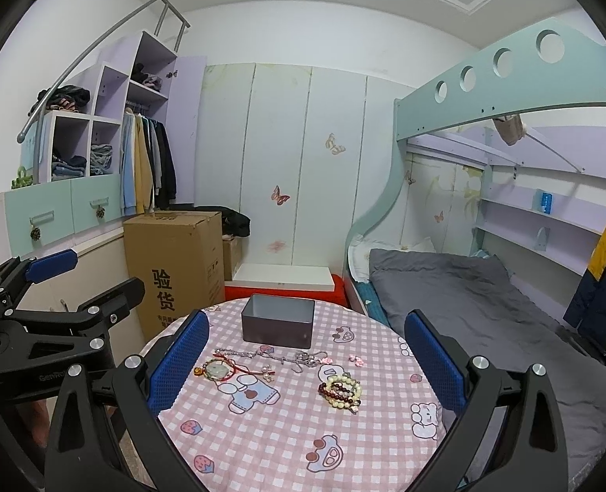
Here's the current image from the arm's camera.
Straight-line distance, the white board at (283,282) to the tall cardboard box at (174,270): 68.5 centimetres.
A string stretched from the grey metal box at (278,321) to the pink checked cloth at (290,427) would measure 20.9 centimetres.
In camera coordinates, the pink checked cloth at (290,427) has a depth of 27.8 centimetres.
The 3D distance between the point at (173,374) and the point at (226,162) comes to 166.5 centimetres.
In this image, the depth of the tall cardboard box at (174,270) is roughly 99.2 centimetres.
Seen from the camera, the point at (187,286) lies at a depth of 101.7 centimetres.
